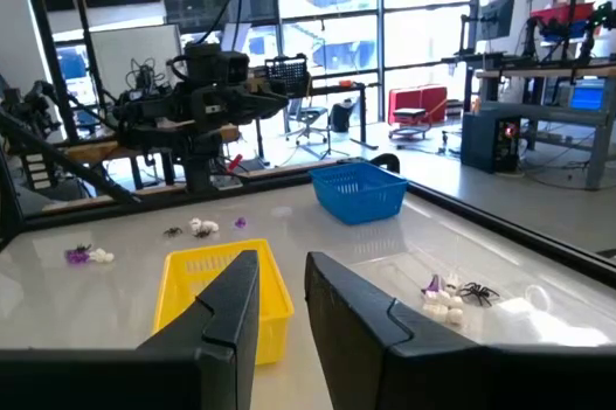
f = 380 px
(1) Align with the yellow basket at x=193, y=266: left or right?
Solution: Left.
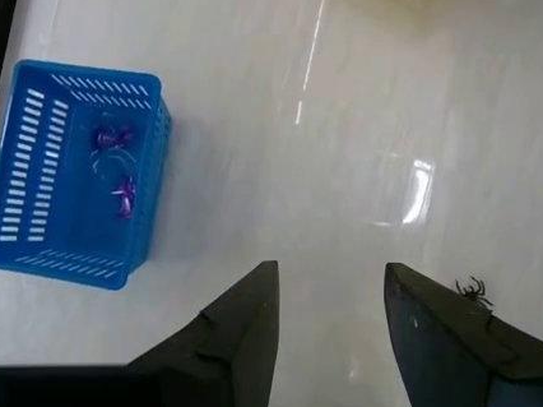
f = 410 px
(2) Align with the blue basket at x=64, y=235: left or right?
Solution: Left.
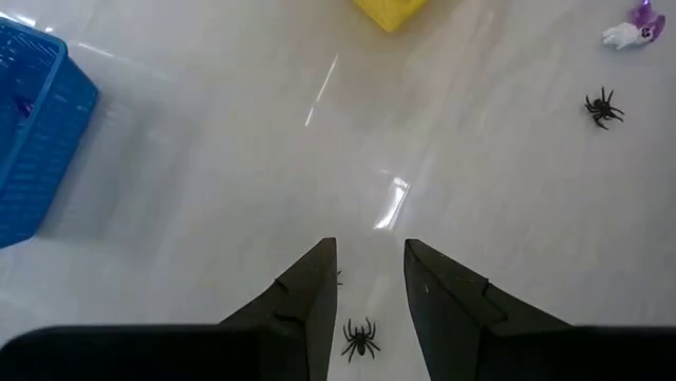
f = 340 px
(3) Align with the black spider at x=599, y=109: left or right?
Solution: Right.
